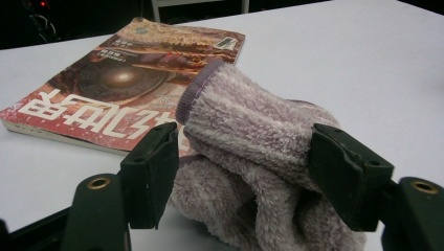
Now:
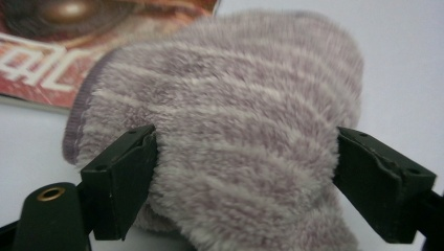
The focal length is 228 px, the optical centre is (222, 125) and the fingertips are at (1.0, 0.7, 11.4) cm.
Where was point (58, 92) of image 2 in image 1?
[114, 138]
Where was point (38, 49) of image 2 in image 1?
[100, 107]
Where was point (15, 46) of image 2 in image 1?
[85, 104]
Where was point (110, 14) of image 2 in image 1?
[151, 81]
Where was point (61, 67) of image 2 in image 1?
[116, 120]
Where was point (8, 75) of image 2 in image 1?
[81, 125]
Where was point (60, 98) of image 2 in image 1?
[116, 143]
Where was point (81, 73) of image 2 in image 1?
[130, 125]
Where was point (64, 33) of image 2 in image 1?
[118, 95]
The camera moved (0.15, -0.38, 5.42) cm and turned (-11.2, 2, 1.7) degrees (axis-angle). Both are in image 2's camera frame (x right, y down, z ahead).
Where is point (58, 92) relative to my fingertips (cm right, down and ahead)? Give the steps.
Match in image 1: (114, 138)
Lens distortion: small
With the camera's turn undone = (114, 138) rotated by (11.2, -2, -1.7) degrees = (103, 96)
Disparity in x = 103 − 58 = 45 px
Pixels from centre = 103 − 222 = -119 px
Depth = (focal length × move right − pixels from centre × move ahead) ÷ disparity = (228 × 0.15 − (-119) × 5.42) ÷ 45 = (34.2 − (-644.98)) ÷ 45 = 679.18 ÷ 45 = 15.1 cm
Right of the camera = (x − centre x) × depth ÷ focal length = (58 − 222) × 15.1 ÷ 228 = -10.9 cm
Down from the camera = (y − centre y) × depth ÷ focal length = (92 − 125) × 15.1 ÷ 228 = -2.2 cm
Offset = (right, down, depth) − fingertips = (-10.9, -2.2, 15.1) − (1.0, 0.7, 11.4) = (-11.9, -2.9, 3.7) cm
Would closing now pinch that exact spot? no
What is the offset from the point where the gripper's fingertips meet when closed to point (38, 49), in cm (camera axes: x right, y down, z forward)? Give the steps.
Match in image 1: (100, 107)
Lens distortion: small
With the camera's turn undone = (100, 107) rotated by (11.2, -2, -1.7) degrees = (84, 64)
Disparity in x = 84 − 38 = 46 px
Pixels from centre = 84 − 222 = -138 px
Depth = (focal length × move right − pixels from centre × move ahead) ÷ disparity = (228 × 0.15 − (-138) × 5.42) ÷ 46 = (34.2 − (-747.96)) ÷ 46 = 782.16 ÷ 46 = 17.0 cm
Right of the camera ≈ -13.9 cm
Down from the camera ≈ -5.8 cm
Offset = (right, down, depth) − fingertips = (-13.9, -5.8, 17.0) − (1.0, 0.7, 11.4) = (-14.9, -6.5, 5.6) cm
Would closing now pinch that exact spot? no
